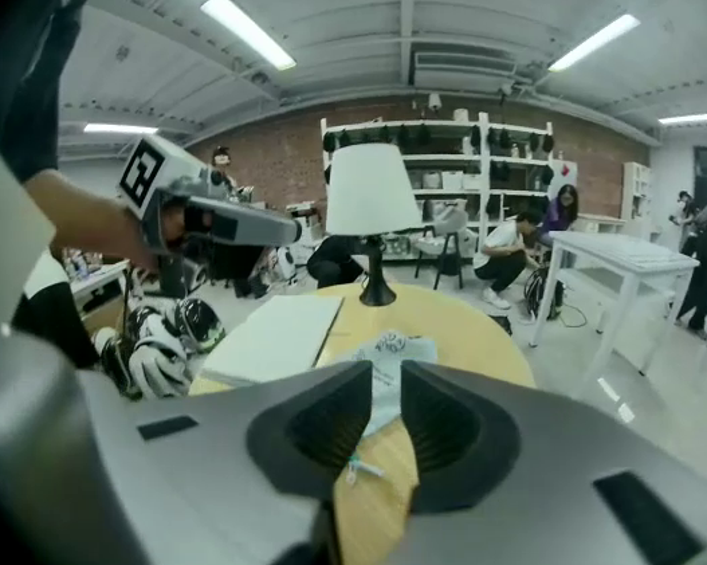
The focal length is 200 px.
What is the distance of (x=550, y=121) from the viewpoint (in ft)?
5.68

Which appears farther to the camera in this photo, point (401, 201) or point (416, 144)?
point (416, 144)

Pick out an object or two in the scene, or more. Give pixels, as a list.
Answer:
- pouch [388, 371]

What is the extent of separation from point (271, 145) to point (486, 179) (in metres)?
3.42

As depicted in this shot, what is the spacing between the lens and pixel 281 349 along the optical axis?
383 mm

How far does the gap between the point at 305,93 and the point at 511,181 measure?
11.760 ft

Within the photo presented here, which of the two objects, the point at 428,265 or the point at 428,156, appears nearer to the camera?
the point at 428,156

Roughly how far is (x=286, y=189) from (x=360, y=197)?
3415mm

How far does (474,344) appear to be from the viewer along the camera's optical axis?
0.34 metres

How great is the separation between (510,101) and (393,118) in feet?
6.37

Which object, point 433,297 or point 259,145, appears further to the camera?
point 259,145

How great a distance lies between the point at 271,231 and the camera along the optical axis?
0.585 feet

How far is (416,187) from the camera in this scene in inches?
88.79

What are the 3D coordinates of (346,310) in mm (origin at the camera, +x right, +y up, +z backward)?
(-17, -69, -497)

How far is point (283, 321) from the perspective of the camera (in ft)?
1.54

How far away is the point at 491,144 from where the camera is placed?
176.3 centimetres

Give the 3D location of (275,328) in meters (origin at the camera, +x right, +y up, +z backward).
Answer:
(-0.174, -0.103, -0.447)

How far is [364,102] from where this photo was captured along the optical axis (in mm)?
2411
